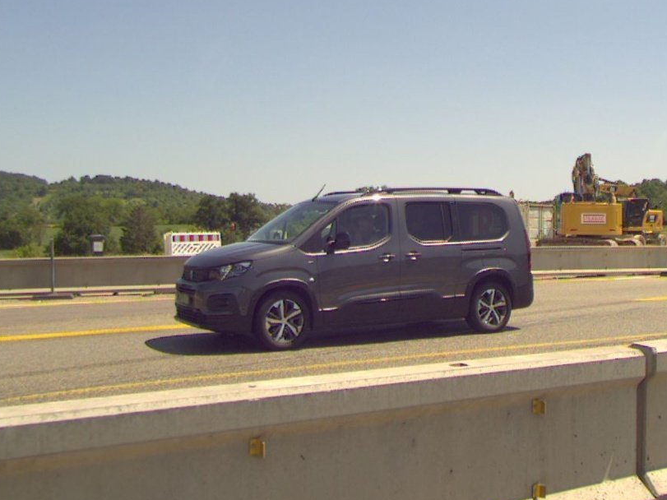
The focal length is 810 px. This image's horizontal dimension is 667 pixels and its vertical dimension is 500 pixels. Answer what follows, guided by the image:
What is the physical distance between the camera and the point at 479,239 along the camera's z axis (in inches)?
411

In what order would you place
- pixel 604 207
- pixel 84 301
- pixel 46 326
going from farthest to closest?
pixel 604 207, pixel 84 301, pixel 46 326

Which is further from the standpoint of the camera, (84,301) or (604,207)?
(604,207)

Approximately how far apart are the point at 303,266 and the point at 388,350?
4.79 feet

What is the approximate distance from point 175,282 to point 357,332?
29.8ft

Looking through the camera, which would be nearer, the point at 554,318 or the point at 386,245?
the point at 386,245

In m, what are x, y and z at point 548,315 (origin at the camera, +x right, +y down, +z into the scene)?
(3.14, 0.91, 11.65)

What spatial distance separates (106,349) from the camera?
29.3ft

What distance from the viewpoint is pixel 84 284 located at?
57.9 ft

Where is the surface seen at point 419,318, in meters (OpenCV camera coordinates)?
(1.23, 0.93, 11.47)

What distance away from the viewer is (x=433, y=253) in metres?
10.2

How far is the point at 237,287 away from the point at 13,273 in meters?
9.76

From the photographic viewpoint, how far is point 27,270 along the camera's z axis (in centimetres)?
1735

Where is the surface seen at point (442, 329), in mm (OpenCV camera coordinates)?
(1418, 974, 10396)

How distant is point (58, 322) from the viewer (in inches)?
431

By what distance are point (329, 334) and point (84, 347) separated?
2811 millimetres

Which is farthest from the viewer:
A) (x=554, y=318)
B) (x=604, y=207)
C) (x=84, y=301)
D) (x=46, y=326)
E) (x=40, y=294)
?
(x=604, y=207)

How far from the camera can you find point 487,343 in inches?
355

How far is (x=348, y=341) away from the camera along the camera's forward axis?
9141mm

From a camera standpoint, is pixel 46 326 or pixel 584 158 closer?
pixel 46 326

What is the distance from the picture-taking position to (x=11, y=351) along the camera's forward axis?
347 inches

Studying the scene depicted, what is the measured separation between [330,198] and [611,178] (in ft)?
138

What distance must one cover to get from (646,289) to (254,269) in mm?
9497
